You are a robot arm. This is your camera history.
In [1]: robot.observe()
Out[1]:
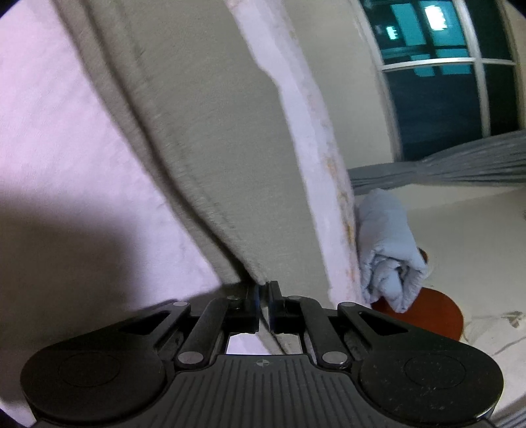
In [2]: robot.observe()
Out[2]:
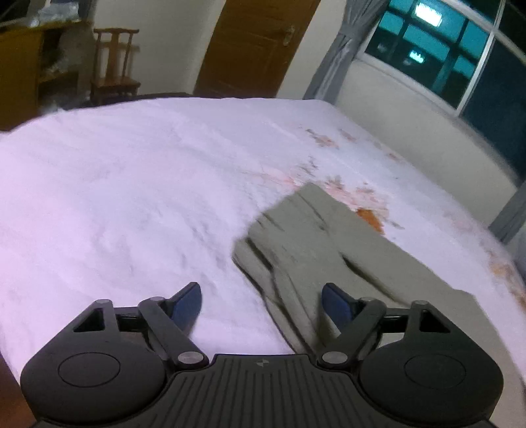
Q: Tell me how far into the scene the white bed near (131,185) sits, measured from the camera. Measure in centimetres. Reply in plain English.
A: The white bed near (131,185) sits 21 cm from the camera.
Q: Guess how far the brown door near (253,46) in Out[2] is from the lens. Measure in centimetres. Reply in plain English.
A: The estimated depth of the brown door near (253,46) in Out[2] from the camera is 155 cm.
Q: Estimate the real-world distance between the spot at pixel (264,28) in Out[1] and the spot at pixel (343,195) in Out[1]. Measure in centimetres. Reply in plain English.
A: A straight line from the spot at pixel (264,28) in Out[1] to the spot at pixel (343,195) in Out[1] would be 70 cm long.
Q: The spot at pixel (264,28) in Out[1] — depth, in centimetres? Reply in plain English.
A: The camera is separated from the spot at pixel (264,28) in Out[1] by 36 cm.
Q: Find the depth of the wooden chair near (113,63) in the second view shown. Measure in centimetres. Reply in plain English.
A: The depth of the wooden chair near (113,63) in the second view shown is 112 cm.
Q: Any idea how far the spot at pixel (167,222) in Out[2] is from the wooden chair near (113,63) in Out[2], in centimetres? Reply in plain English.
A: The real-world distance between the spot at pixel (167,222) in Out[2] and the wooden chair near (113,63) in Out[2] is approximately 172 cm.
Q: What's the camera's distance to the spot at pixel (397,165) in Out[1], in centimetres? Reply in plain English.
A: From the look of it, the spot at pixel (397,165) in Out[1] is 172 cm from the camera.
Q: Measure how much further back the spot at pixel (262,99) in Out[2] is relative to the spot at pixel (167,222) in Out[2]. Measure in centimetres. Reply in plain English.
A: Along the optical axis, the spot at pixel (262,99) in Out[2] is offset behind the spot at pixel (167,222) in Out[2] by 46 cm.
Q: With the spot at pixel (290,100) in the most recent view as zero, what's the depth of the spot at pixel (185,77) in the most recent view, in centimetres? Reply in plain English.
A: The offset in depth of the spot at pixel (185,77) in the most recent view relative to the spot at pixel (290,100) in the most recent view is 109 cm.
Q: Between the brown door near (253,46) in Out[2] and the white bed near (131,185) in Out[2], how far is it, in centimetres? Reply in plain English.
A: The estimated distance from the brown door near (253,46) in Out[2] to the white bed near (131,185) in Out[2] is 195 cm.
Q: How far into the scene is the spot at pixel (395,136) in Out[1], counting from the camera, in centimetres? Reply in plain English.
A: In camera coordinates, the spot at pixel (395,136) in Out[1] has a depth of 163 cm.
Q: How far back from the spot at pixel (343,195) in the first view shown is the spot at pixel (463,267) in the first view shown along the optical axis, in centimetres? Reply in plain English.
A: The distance from the camera to the spot at pixel (463,267) in the first view shown exceeds that to the spot at pixel (343,195) in the first view shown by 32 cm.
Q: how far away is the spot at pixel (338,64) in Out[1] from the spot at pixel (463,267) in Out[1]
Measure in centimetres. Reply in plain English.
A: The distance from the spot at pixel (463,267) in Out[1] to the spot at pixel (338,64) in Out[1] is 164 cm.
